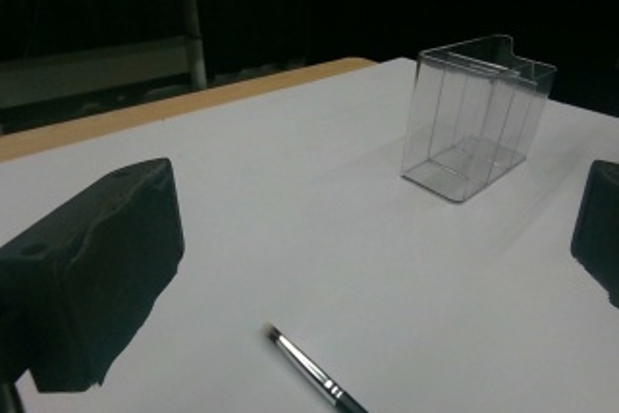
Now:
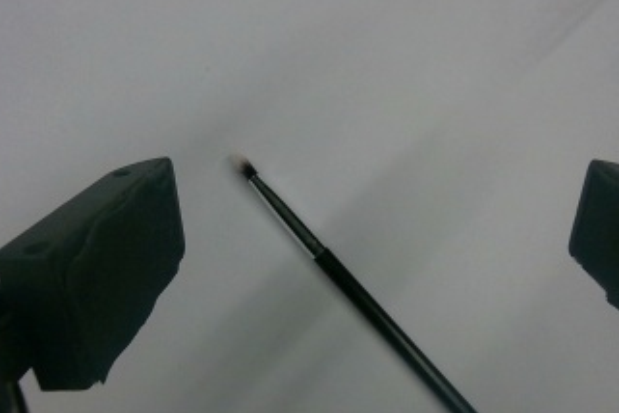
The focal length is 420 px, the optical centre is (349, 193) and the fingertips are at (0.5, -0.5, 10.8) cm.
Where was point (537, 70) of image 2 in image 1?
[504, 257]
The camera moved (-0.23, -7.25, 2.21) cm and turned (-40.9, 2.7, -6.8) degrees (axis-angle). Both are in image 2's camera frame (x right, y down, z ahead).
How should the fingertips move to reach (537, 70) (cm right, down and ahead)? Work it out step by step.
In image 1: (504, 257)
Lens distortion: small
Without the rotation = (504, 257) rotated by (40.9, -2.7, 6.8) degrees = (513, -48)
Shift in y = -48 - 70 = -118 px
Pixels from centre = -48 - 193 = -241 px
Depth = (focal length * move down - pixels from centre * move ahead) / shift = (420 * (-7.25) - (-241) * 2.21) / (-118) = (-3045 - (-532.61)) / (-118) = -2512.39 / (-118) = 21.3 cm
Right of the camera = (x - centre x) * depth / focal length = (537 - 349) * 21.3 / 420 = 9.5 cm
Down from the camera = (y - centre y) * depth / focal length = (70 - 193) * 21.3 / 420 = -6.2 cm
Offset = (right, down, depth) - fingertips = (9.5, -6.2, 21.3) - (0.5, -0.5, 10.8) = (9.0, -5.7, 10.5) cm
Between the fingers? no
